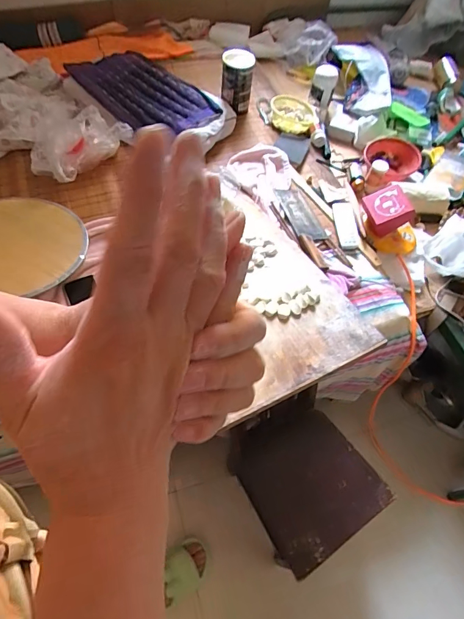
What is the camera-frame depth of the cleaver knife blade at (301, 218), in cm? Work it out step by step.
Edge pixels: (284, 190), (314, 241)
Real size across the line of sight ≈ 16.6 cm
Size in pixels = √((314 - 284)² + (241 - 190)²) = 59 px
Focal length ≈ 390 px
Depth = focal length × real size / size in pixels = 390 × 16.6 / 59 = 109.7 cm
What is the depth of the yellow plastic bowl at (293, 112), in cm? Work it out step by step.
Edge pixels: (269, 116), (317, 117)
Real size across the line of sight ≈ 16.4 cm
Size in pixels = √((317 - 269)² + (117 - 116)²) = 48 px
Depth = focal length × real size / size in pixels = 390 × 16.4 / 48 = 133.2 cm
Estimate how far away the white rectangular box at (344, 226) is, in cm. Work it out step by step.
Edge pixels: (339, 202), (351, 250)
Real size across the line of sight ≈ 13.6 cm
Size in pixels = √((351 - 339)² + (250 - 202)²) = 49 px
Depth = focal length × real size / size in pixels = 390 × 13.6 / 49 = 108.2 cm
